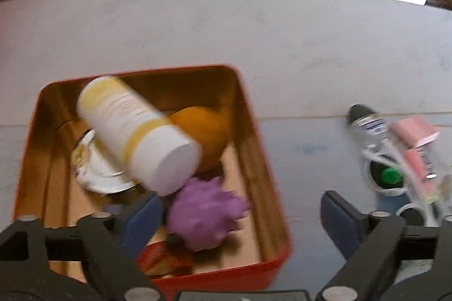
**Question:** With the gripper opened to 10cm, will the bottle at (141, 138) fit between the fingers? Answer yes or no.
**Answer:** Yes

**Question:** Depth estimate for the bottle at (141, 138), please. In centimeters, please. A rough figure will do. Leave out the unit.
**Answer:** 21

